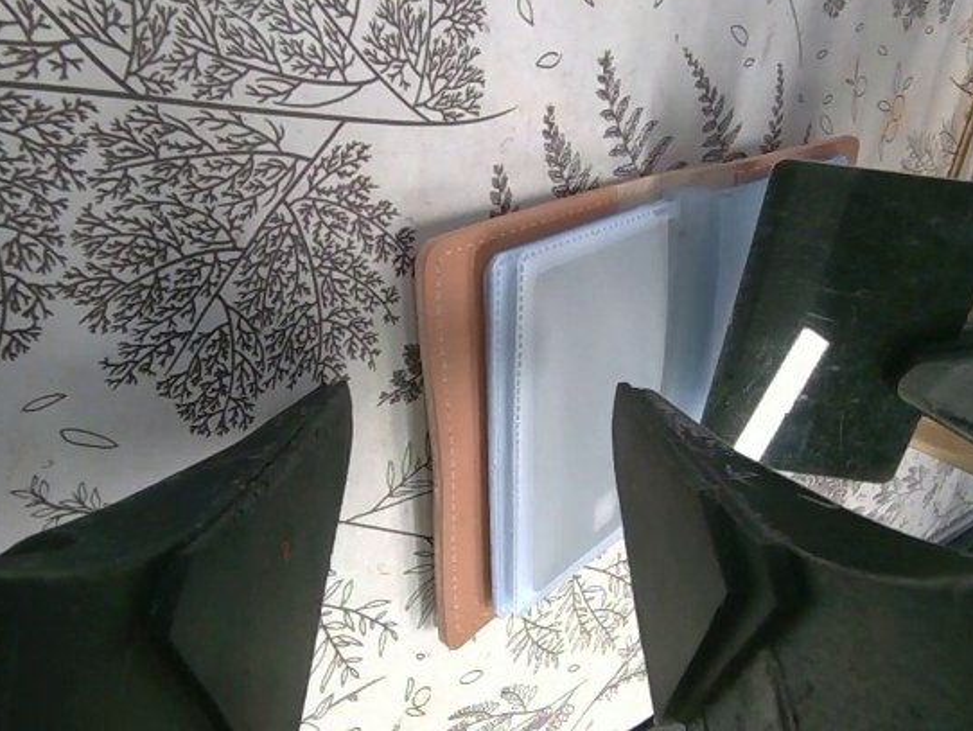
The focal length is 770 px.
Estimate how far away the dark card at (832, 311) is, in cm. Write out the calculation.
True span ≈ 5.0 cm
Opposite edges: (740, 285), (939, 341)
Span in the image = √((939 − 740)² + (341 − 285)²) = 207 px
Distance = focal length × true span / span in the image = 770 × 5.0 / 207 = 18.6 cm
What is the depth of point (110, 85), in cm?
11.0
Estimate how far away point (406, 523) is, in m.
0.175
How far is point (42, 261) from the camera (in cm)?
11.1
